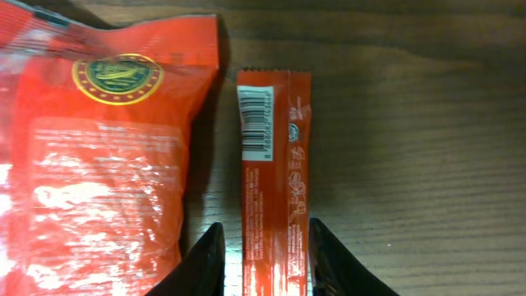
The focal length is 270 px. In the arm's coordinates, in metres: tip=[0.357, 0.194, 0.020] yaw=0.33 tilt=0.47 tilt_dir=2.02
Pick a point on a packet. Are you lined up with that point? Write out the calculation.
Packet: at (273, 90)
Spot straight below the gripper: (262, 230)
Error right in the image ≈ 0.005 m
Error up in the image ≈ 0.060 m
Image right, in the arm's axes = (cos(yaw), sin(yaw)) = (cos(0.33), sin(0.33)) = (0.946, 0.324)
Image up, in the arm's axes = (-sin(yaw), cos(yaw)) = (-0.324, 0.946)
Move = error right × image right + error up × image up = 0.005 × (0.946, 0.324) + 0.060 × (-0.324, 0.946) = (-0.015, 0.058) m
Target = tip + move = (0.357, 0.194) + (-0.015, 0.058) = (0.342, 0.252) m
Distance to move = √((-0.015)² + 0.058²) = 0.060 m
Lined up (within 0.02 m)? 0.060 ≥ 0.02, so no
